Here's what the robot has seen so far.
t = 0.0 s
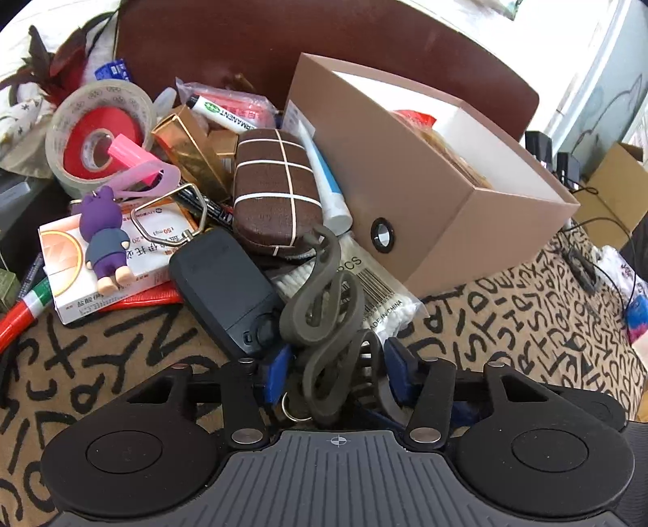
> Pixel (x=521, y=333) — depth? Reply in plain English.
I'd estimate 259mm.
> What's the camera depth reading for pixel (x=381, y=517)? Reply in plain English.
39mm or so.
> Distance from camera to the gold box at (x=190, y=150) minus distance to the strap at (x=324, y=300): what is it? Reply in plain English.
34mm behind.
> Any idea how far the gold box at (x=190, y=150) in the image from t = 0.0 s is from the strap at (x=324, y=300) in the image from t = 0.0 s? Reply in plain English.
They're about 141mm apart.
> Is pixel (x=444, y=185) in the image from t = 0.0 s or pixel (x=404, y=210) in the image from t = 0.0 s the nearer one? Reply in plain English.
Pixel (x=444, y=185) in the image from t = 0.0 s is closer.
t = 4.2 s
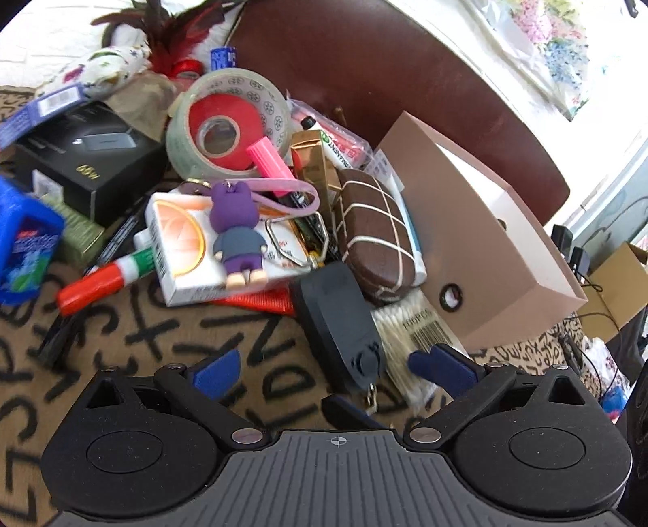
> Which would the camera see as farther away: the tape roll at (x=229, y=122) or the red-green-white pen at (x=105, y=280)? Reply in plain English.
The tape roll is further.
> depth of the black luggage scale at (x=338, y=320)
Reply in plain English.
That's 182mm.
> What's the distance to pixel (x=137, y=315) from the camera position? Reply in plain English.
I'd estimate 146mm.
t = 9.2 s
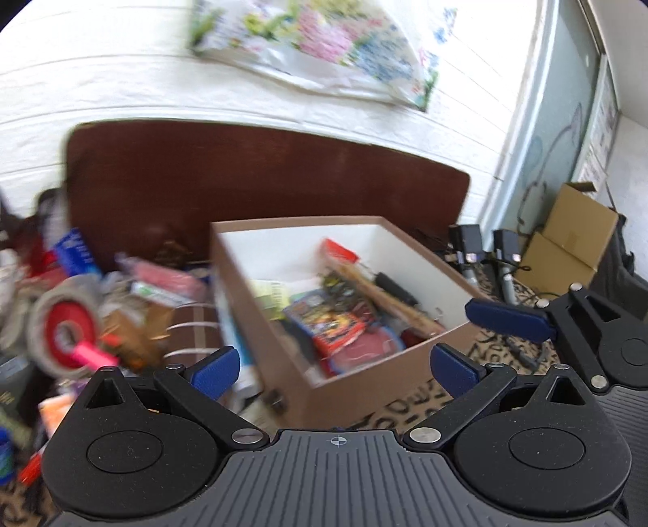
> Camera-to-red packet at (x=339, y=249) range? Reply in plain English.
Its depth is about 501mm.
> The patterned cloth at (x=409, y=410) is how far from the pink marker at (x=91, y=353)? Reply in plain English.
350mm or so.
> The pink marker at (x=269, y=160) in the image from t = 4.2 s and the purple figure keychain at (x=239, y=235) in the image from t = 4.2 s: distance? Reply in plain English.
Best guess: 60mm.
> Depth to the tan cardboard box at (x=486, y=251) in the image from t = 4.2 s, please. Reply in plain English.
Approximately 225mm.
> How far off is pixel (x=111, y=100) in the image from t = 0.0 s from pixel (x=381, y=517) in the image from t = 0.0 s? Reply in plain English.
Looks like 278mm.
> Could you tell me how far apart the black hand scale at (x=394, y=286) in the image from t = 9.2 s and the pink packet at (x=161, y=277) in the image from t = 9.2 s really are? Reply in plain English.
It comes to 341mm.
